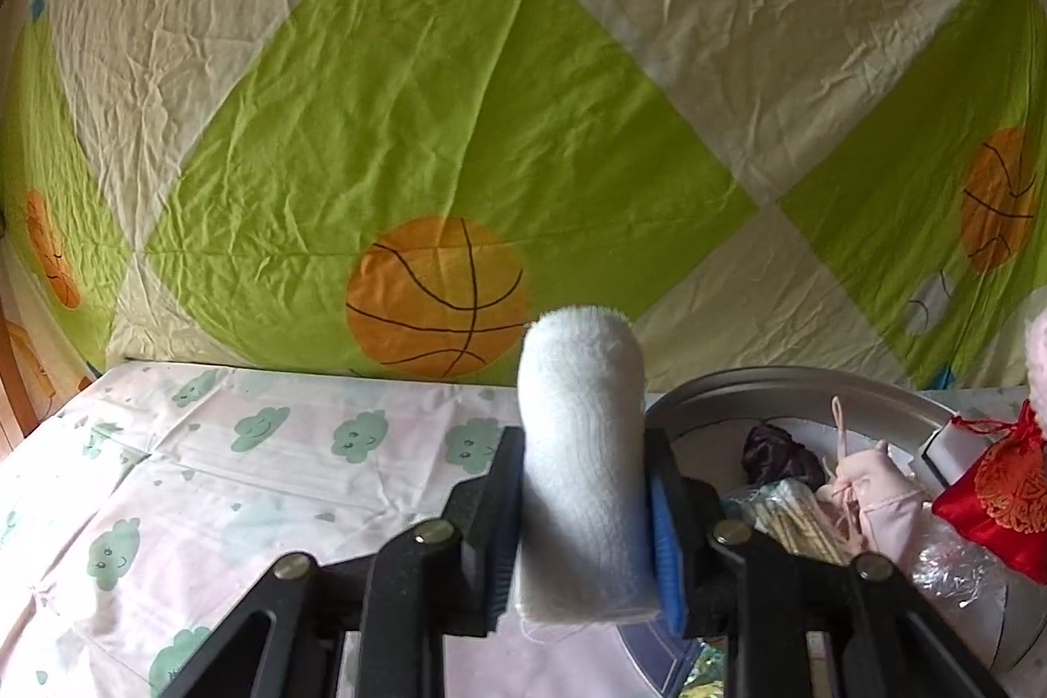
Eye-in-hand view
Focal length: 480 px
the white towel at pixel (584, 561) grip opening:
2.7cm
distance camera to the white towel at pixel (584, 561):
9.0cm
